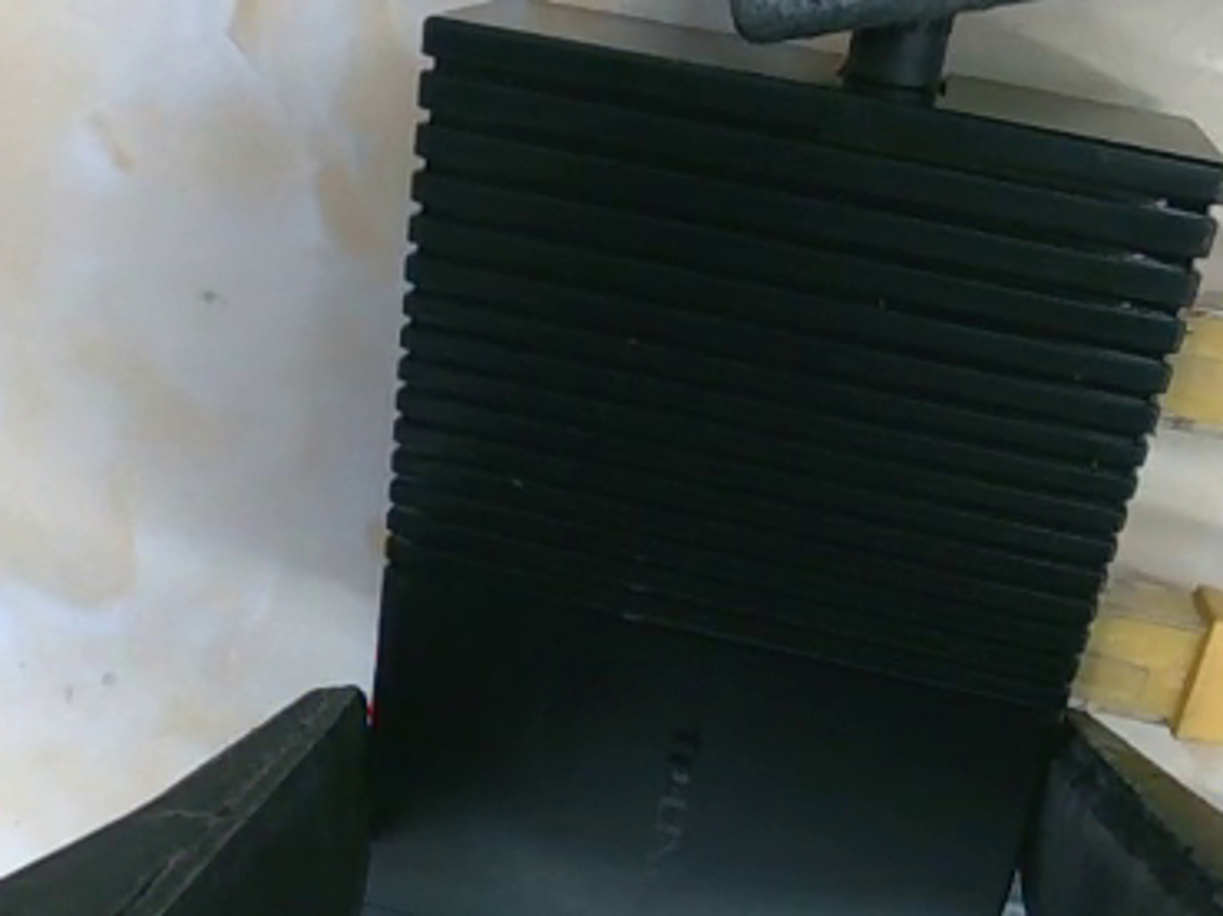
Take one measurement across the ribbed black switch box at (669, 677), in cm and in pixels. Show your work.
Actual span ≈ 6.3 cm
Edge pixels: (383, 626), (1053, 747)
Span in pixels = √((1053 - 383)² + (747 - 626)²) = 681 px
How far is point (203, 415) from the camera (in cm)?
16.2
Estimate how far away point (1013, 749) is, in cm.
13.0
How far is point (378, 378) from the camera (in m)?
0.158
